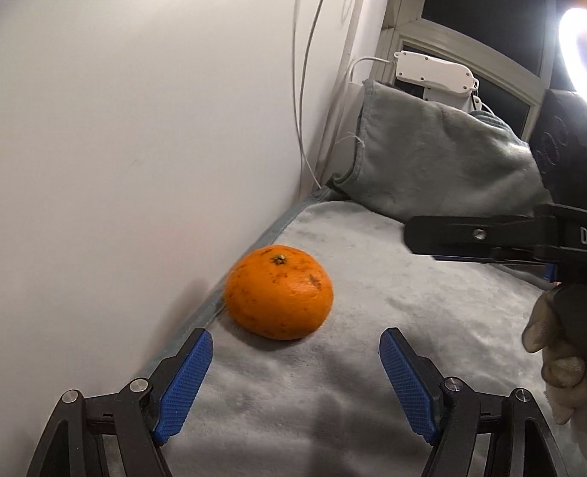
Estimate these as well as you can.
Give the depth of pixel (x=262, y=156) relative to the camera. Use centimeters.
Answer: 22.1 cm
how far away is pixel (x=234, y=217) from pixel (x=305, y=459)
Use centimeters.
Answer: 18.1 cm
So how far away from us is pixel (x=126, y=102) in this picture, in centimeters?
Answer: 7.7 cm
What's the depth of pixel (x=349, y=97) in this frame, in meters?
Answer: 0.349 m
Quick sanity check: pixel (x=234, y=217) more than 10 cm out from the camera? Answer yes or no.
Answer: yes
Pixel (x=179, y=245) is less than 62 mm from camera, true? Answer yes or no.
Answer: no
